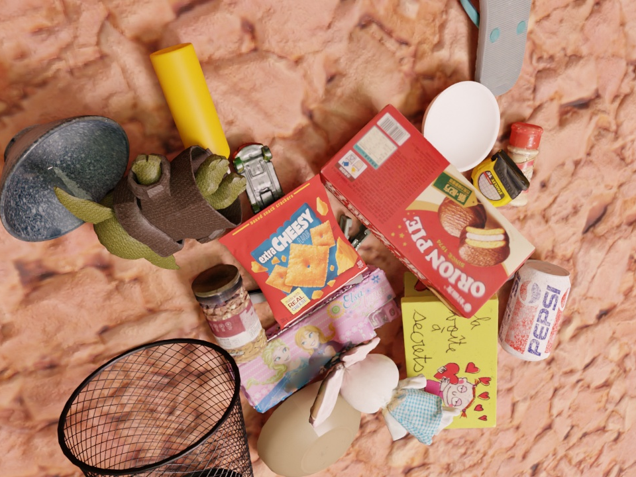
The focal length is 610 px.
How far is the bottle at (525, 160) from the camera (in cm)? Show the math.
Opposite edges: (528, 123), (512, 205)
Real span ~ 11.3 cm
Span in the image = sqrt((528 - 512)**2 + (205 - 123)**2) = 84 px
Depth = focal length * real span / span in the image = 610 * 11.3 / 84 = 82.1 cm
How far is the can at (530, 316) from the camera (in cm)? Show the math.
Opposite edges: (547, 262), (519, 358)
Real span ~ 14.9 cm
Span in the image = sqrt((547 - 519)**2 + (358 - 262)**2) = 100 px
Depth = focal length * real span / span in the image = 610 * 14.9 / 100 = 90.9 cm
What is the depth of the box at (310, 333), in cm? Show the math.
Opposite edges: (243, 392), (392, 288)
Real span ~ 22.9 cm
Span in the image = sqrt((392 - 243)**2 + (392 - 288)**2) = 182 px
Depth = focal length * real span / span in the image = 610 * 22.9 / 182 = 76.8 cm
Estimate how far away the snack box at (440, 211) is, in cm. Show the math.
Opposite edges: (351, 138), (500, 288)
Real span ~ 24.3 cm
Span in the image = sqrt((500 - 351)**2 + (288 - 138)**2) = 211 px
Depth = focal length * real span / span in the image = 610 * 24.3 / 211 = 70.3 cm
